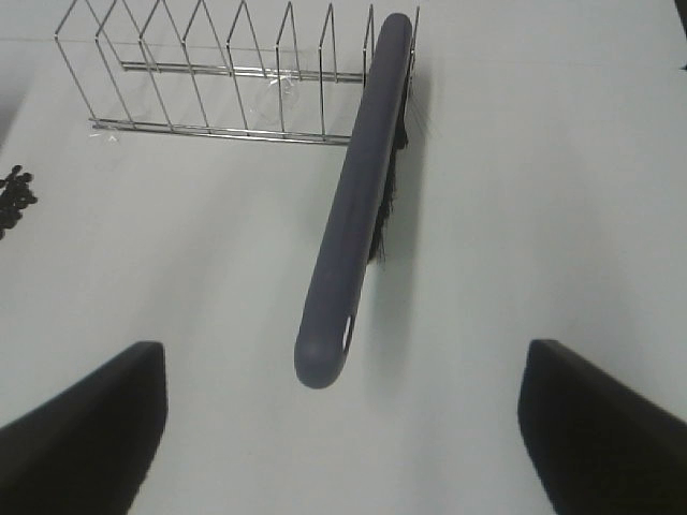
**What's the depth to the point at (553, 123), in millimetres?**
516

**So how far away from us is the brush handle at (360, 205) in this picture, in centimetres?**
32.8

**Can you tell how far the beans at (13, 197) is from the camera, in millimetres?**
481

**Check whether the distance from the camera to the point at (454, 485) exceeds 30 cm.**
yes

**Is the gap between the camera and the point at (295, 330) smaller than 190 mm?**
no

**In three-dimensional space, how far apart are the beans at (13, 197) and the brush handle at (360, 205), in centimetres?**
33.9

